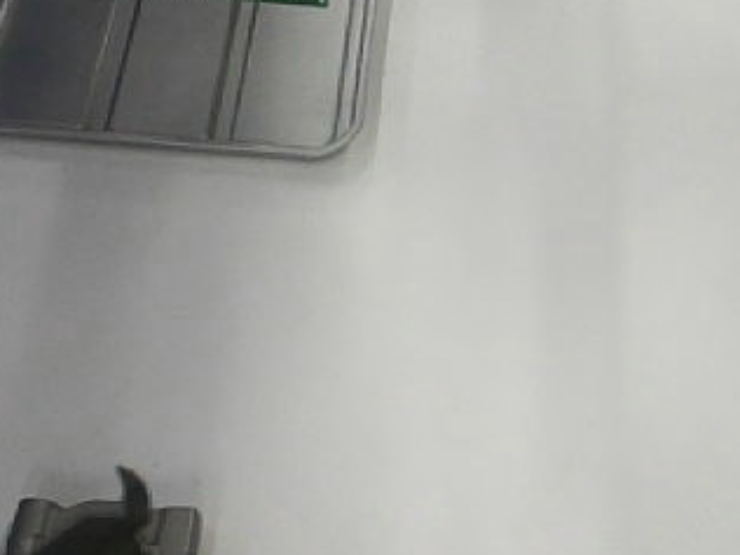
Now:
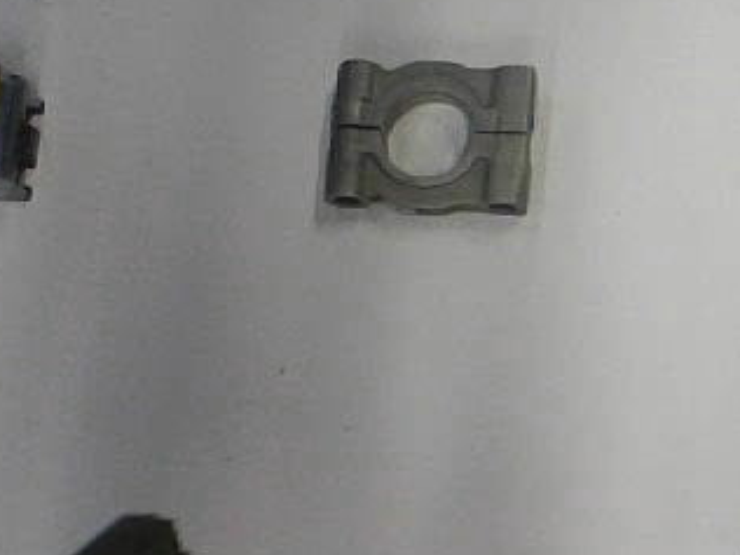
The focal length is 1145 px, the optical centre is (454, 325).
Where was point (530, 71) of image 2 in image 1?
[192, 512]
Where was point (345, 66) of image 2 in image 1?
[23, 504]
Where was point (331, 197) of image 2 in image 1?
out of view
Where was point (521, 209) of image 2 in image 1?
out of view
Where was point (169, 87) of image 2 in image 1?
out of view
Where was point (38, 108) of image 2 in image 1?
out of view
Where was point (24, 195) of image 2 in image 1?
out of view
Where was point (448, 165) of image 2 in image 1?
out of view
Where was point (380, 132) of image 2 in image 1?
out of view
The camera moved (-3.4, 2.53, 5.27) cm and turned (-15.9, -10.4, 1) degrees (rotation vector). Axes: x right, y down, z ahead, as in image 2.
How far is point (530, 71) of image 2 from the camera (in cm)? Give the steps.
Match in image 1: (192, 512)
Lens distortion: small
Without the rotation = (192, 512) rotated by (15.9, 10.4, -1) degrees = (407, 193)
Parallax in x = 407 - 530 = -123 px
Pixels from centre = 407 - 454 = -47 px
Depth = (focal length * move right - pixels from centre * move ahead) / parallax = (1145 * (-3.4) - (-47) * 5.27) / (-123) = (-3893 - (-247.69)) / (-123) = -3645.31 / (-123) = 29.6 cm
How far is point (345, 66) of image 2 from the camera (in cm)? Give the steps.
Match in image 1: (23, 504)
Lens distortion: small
Without the rotation = (23, 504) rotated by (15.9, 10.4, -1) degrees = (250, 188)
Parallax in y = 188 - 66 = 122 px
Pixels from centre = 188 - 325 = -137 px
Depth = (focal length * move down - pixels from centre * move ahead) / parallax = (1145 * 2.53 - (-137) * 5.27) / 122 = (2896.85 - (-721.99)) / 122 = 3618.84 / 122 = 29.7 cm
